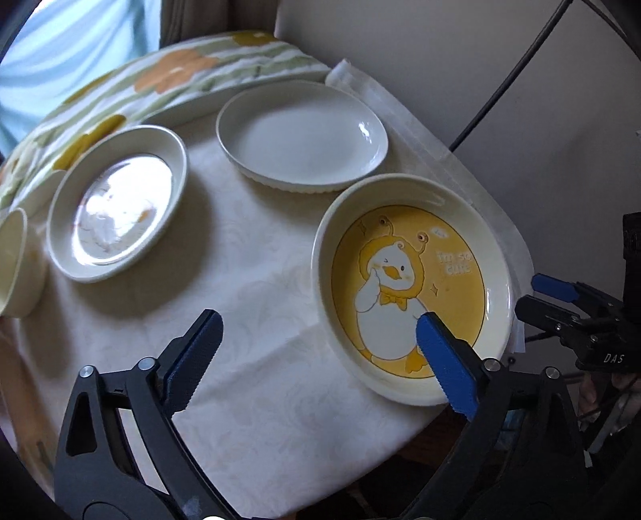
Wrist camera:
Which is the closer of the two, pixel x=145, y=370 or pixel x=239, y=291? Pixel x=145, y=370 sits closer.
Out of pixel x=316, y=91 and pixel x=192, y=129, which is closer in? Pretty sure it's pixel x=192, y=129.
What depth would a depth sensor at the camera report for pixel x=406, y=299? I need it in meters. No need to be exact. Maybe 0.20 m.
